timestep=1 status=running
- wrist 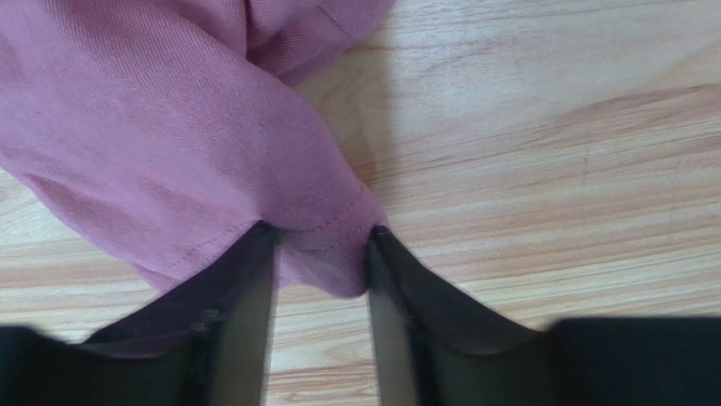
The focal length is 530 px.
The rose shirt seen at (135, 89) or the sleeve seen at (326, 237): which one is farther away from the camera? I think the sleeve.
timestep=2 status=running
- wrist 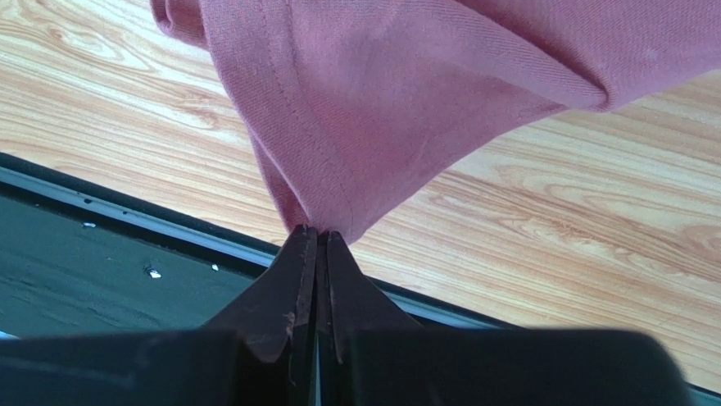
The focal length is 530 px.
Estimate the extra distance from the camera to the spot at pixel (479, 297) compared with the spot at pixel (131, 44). I'd say 0.04 m.
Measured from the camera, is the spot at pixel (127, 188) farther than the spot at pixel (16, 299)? no
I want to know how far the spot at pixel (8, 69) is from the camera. I'd say 0.22 m.
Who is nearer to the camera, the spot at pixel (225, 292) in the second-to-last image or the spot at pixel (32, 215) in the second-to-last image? The spot at pixel (225, 292) in the second-to-last image is the nearer one.
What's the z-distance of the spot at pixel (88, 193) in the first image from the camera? 0.15 m.
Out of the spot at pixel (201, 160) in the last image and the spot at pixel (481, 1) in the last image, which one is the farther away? The spot at pixel (201, 160) in the last image.
